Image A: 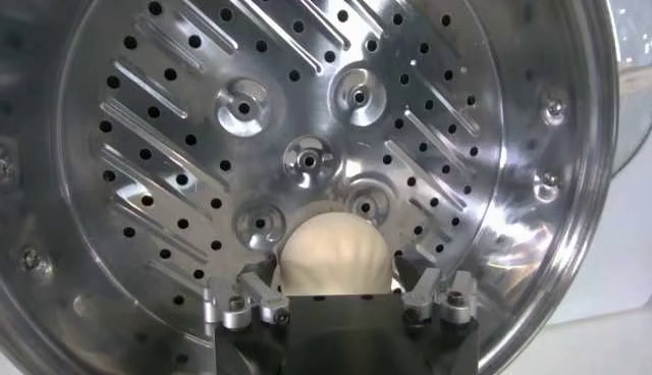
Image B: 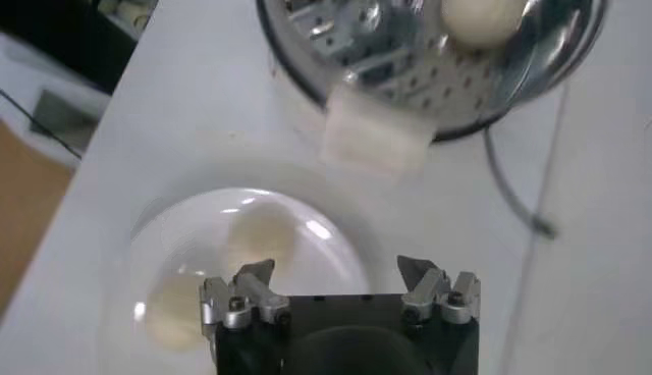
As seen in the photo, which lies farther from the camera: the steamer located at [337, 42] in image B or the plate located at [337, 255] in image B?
The plate
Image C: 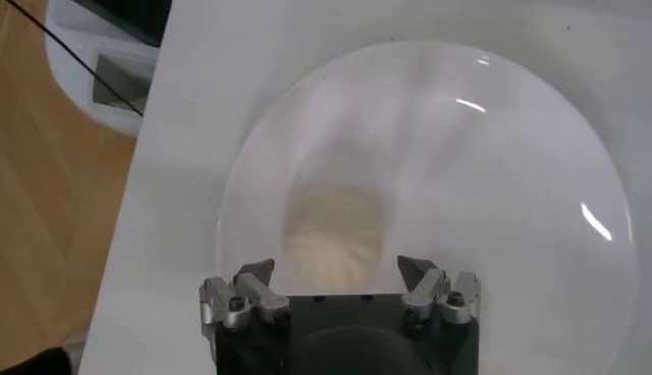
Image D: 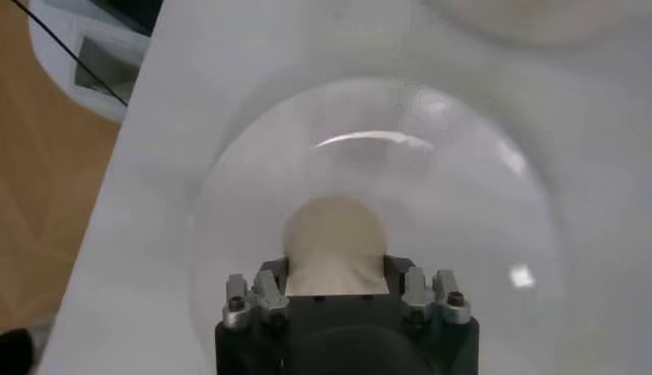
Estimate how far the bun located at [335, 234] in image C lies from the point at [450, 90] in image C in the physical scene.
149 mm
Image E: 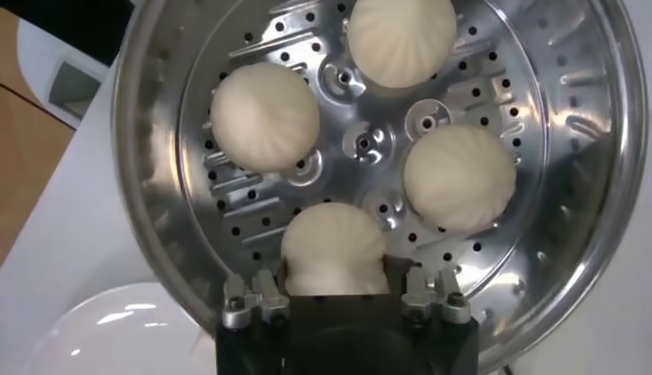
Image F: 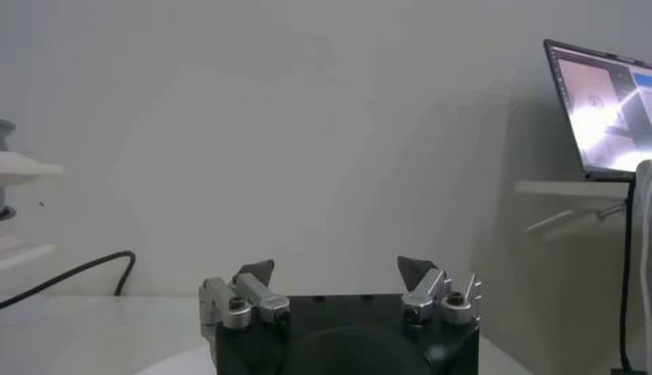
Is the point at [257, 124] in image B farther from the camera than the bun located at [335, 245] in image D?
Yep
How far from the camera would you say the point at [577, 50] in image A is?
177 mm
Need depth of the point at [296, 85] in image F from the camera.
530 mm
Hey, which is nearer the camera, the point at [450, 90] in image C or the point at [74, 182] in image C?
The point at [450, 90] in image C
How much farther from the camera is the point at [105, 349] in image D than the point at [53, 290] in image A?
134 mm
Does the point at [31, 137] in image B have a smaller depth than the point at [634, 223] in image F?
Nope
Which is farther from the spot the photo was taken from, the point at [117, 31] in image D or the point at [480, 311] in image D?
The point at [117, 31] in image D
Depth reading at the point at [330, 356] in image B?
129 mm
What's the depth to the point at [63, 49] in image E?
885 mm
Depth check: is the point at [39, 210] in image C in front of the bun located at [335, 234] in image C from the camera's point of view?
Nope
